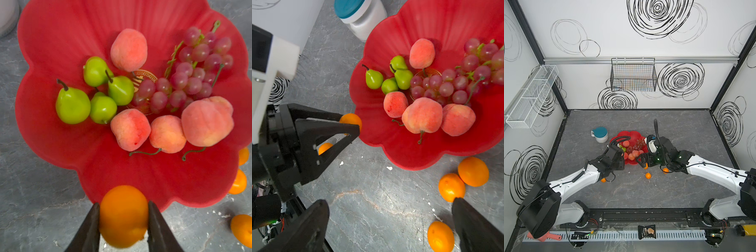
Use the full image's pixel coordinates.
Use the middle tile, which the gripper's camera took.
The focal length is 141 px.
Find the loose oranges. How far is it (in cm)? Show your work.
Location: (451, 187)
Edges: (439, 192), (463, 182)
Apparent size = sqrt((463 - 439)^2 + (192 - 182)^2) = 26 px
Real size ≈ 3.2 cm
Distance from the camera = focal length * real size / apparent size = 141 * 3.2 / 26 = 17.4 cm
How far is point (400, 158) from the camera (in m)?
0.193
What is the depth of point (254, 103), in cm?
12.7
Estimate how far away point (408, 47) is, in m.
0.263
